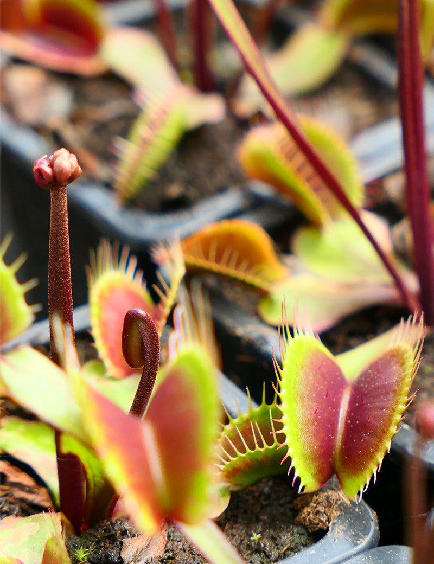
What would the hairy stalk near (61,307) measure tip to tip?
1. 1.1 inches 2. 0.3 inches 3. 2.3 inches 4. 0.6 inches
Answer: 3. 2.3 inches
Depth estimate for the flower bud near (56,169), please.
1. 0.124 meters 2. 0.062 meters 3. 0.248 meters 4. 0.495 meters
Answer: 1. 0.124 meters
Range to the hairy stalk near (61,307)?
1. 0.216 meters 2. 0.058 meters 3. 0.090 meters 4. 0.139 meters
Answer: 4. 0.139 meters
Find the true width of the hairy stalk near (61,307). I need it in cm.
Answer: 0.3 centimeters
